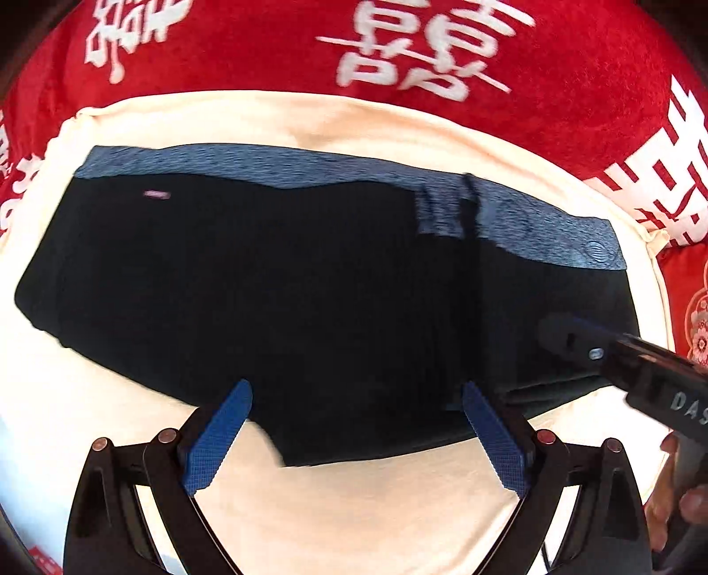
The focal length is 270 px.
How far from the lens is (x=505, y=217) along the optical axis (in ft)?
0.640

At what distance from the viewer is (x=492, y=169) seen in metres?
0.240

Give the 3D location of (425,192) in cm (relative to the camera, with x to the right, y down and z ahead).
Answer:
(5.4, -8.7, 20.3)

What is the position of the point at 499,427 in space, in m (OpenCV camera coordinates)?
(0.045, 0.040, 0.071)

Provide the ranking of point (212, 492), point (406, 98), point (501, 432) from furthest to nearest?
point (406, 98) → point (212, 492) → point (501, 432)

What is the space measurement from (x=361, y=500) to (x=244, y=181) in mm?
259

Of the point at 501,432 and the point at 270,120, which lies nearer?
the point at 501,432

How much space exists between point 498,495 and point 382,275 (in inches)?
8.14

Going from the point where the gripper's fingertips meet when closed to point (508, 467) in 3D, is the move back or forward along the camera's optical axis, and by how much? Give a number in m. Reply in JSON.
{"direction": "back", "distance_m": 0.071}

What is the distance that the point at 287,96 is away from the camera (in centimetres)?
21.7

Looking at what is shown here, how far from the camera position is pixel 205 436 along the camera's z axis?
64 millimetres

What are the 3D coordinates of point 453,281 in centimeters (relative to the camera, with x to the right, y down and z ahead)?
(6.9, -1.4, 18.8)

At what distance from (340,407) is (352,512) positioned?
8.5 cm

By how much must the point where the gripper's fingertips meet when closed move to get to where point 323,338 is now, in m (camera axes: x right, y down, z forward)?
(-0.022, -0.010, 0.049)

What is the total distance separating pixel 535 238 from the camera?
0.195 meters

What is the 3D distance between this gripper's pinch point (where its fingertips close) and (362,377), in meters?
0.046

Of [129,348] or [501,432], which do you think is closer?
[501,432]

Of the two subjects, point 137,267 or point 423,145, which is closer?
point 137,267

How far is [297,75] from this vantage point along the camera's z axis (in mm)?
198

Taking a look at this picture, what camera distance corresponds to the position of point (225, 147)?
18.1 cm

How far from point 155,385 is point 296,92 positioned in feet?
0.978

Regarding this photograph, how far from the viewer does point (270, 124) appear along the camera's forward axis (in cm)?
22.4

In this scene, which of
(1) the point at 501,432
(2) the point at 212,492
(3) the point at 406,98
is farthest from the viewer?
(3) the point at 406,98

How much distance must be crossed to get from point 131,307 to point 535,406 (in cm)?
33.6

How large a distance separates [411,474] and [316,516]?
0.076m

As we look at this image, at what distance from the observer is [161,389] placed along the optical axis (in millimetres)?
155

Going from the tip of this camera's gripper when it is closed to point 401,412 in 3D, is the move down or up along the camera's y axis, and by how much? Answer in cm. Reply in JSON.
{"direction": "down", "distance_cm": 4.0}
